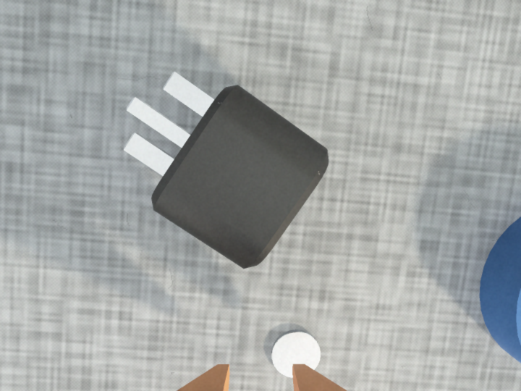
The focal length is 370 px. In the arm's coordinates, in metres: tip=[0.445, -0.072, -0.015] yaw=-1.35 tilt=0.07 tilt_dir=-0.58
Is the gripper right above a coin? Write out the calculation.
Coin: at (294, 351)
Going straight down, the gripper lands at: (259, 349)
Offset right in the picture ≈ 0.013 m
Offset up in the picture ≈ 0.000 m
Picture right, in the arm's axes = (cos(yaw), sin(yaw)) = (cos(-1.35), sin(-1.35)) = (0.219, -0.976)
Picture up, in the arm's axes = (-sin(yaw), cos(yaw)) = (0.976, 0.219)
Move = offset right × picture right + offset up × picture up = 0.013 × (0.219, -0.976) + 0.000 × (0.976, 0.219) = (0.003, -0.013) m
Goal = tip + move = (0.445, -0.072) + (0.003, -0.013) = (0.448, -0.085) m
Distance to move = √(0.003² + (-0.013)²) = 0.013 m
Lined up (within 0.02 m)? 0.013 < 0.02, so yes
